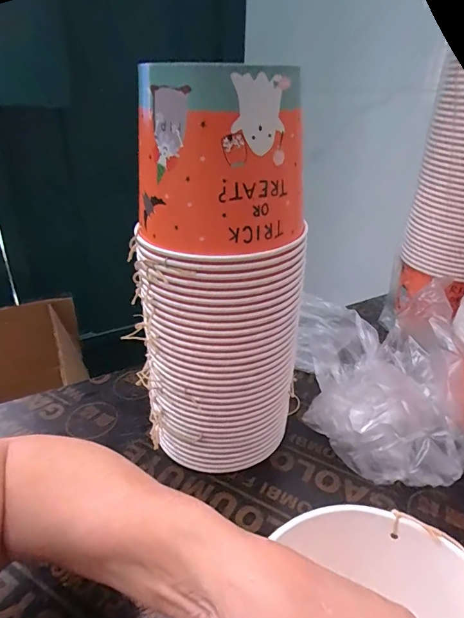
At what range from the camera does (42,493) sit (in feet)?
0.83

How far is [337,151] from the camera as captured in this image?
3.314ft

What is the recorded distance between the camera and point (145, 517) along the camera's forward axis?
21.1 centimetres

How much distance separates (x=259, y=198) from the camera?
308 mm

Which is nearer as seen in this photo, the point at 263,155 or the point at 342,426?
the point at 263,155

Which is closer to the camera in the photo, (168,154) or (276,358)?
(168,154)

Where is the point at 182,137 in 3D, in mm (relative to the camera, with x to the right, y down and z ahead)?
(-36, -127, 292)

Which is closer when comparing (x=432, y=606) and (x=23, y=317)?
(x=432, y=606)

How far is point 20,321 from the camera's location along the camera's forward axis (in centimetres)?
108.3

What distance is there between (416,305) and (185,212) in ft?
1.16

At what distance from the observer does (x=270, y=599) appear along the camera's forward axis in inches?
6.03

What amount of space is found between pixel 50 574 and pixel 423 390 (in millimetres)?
444

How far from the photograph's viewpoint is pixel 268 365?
0.45 m

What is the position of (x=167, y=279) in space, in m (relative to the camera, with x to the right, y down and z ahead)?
(-0.056, -0.025, 0.339)

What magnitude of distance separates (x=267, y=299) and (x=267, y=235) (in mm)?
104

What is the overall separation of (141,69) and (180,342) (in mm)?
234

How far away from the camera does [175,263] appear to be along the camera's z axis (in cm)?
32.8

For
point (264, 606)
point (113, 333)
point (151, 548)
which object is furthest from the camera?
point (113, 333)

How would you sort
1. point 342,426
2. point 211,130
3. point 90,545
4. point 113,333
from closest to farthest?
1. point 90,545
2. point 211,130
3. point 342,426
4. point 113,333

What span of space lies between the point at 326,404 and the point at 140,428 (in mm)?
233

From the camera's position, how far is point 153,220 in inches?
12.92

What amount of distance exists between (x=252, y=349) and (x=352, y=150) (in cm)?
77.0

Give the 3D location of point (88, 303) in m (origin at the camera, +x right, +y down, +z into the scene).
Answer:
(-0.429, -0.016, 1.177)
